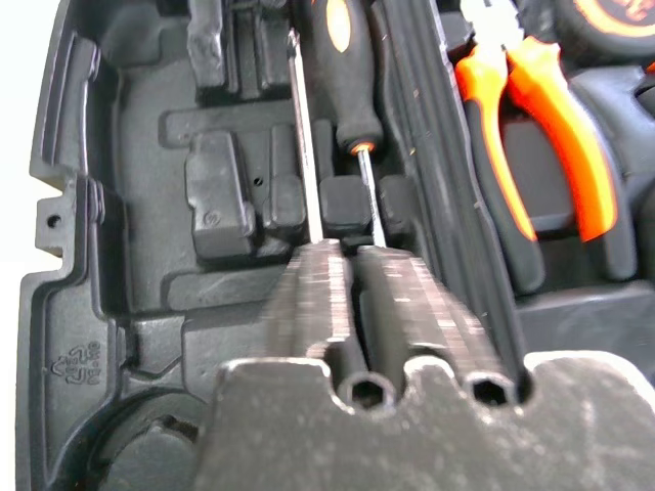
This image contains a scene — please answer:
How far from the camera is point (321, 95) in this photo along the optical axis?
0.524 feet

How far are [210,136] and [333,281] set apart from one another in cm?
9.2

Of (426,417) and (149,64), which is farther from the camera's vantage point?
(149,64)

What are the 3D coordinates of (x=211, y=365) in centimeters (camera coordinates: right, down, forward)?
(-3.4, 3.7, 12.5)

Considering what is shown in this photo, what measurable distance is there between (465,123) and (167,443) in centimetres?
14.5

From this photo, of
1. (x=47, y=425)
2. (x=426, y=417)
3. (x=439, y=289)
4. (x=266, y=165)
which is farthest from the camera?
(x=266, y=165)

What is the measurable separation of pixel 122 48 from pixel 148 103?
0.03 metres

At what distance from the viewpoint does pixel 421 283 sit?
7.9 centimetres

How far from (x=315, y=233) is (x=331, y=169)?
0.03m

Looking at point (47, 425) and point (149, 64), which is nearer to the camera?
point (47, 425)

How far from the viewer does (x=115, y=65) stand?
0.553 feet

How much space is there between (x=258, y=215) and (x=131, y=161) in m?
0.06

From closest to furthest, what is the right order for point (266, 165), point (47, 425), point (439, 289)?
point (439, 289), point (47, 425), point (266, 165)

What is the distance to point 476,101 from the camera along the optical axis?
0.15 m

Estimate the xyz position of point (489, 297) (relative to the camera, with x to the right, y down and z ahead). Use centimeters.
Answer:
(5.3, 1.6, 12.8)

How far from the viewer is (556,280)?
14.4 cm

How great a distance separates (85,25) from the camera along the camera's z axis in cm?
16.1

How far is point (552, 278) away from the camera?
0.473 feet

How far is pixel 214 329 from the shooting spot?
0.419 ft

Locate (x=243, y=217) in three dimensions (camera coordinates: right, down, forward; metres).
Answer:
(-0.027, -0.010, 0.138)

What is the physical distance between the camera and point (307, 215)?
139 mm

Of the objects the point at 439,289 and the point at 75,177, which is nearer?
the point at 439,289

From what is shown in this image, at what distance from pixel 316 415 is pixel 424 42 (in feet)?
0.48
